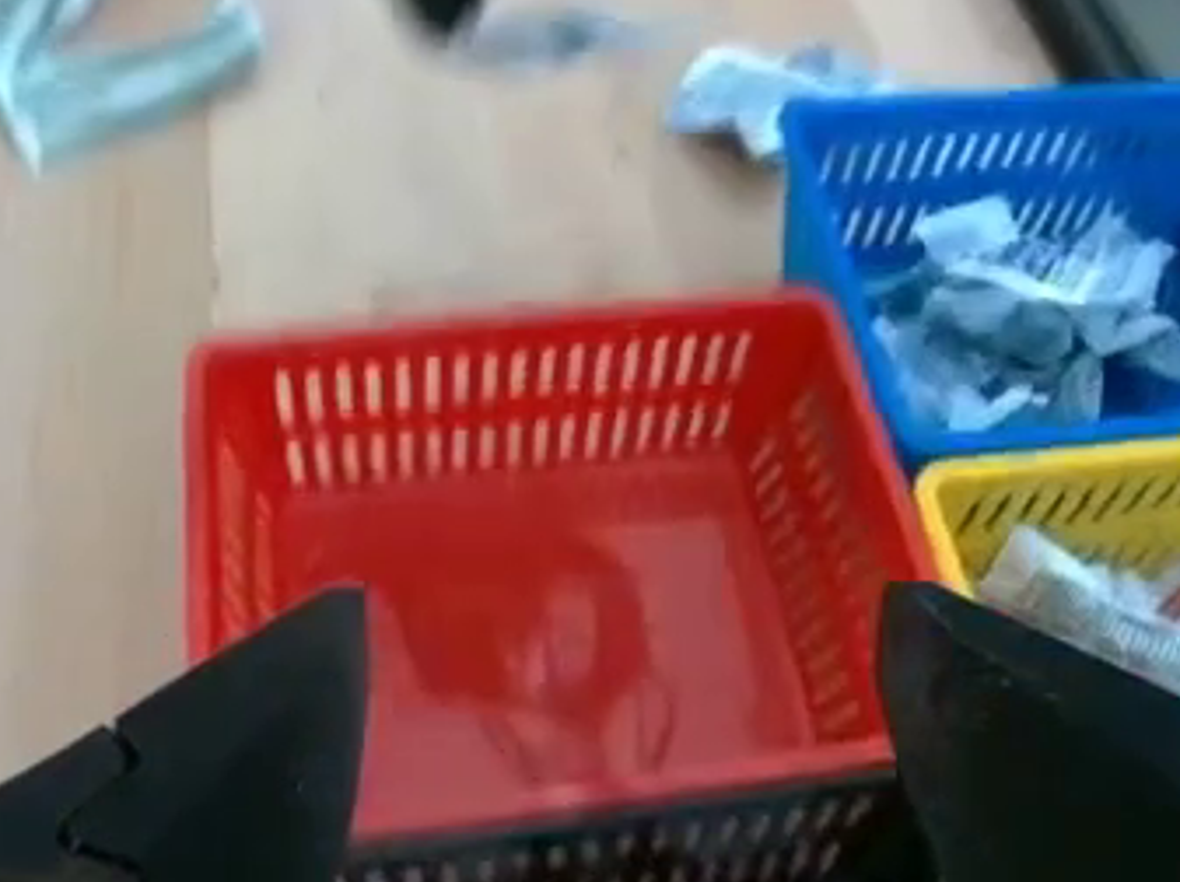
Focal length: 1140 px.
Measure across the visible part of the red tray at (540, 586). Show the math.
Physical span ≈ 14.9 cm
Edges: (189, 601), (911, 534)
Apparent span = √((911 − 189)² + (601 − 534)²) = 725 px
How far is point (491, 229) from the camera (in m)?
0.35
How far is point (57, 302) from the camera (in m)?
0.33
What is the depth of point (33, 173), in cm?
35.3
